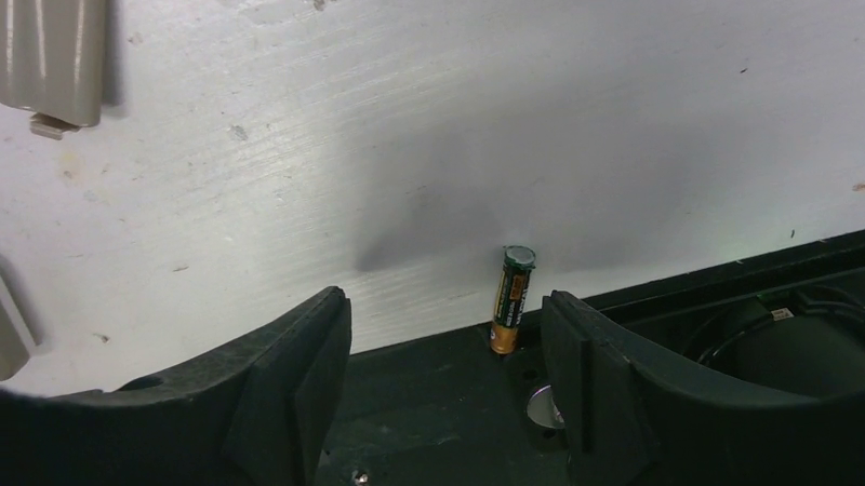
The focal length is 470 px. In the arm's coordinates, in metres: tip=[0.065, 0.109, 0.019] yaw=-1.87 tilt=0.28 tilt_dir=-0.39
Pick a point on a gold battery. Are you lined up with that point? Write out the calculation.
Gold battery: pixel (513, 299)
Where the gripper would land: (444, 266)
Gap right in the image ≈ 0.024 m
Gap up in the image ≈ -0.008 m
Image right, in the arm's axes = (cos(yaw), sin(yaw)) = (cos(-1.87), sin(-1.87)) = (-0.295, -0.956)
Image up, in the arm's axes = (-sin(yaw), cos(yaw)) = (0.956, -0.295)
Move = gap right · image right + gap up · image up = 0.024 · (-0.295, -0.956) + (-0.008) · (0.956, -0.295) = (-0.015, -0.021) m
Target = tip + move = (0.065, 0.109) + (-0.015, -0.021) = (0.050, 0.088) m
Distance to move = √((-0.015)² + (-0.021)²) = 0.026 m
Lined up (within 0.02 m)? 0.026 ≥ 0.02, so no
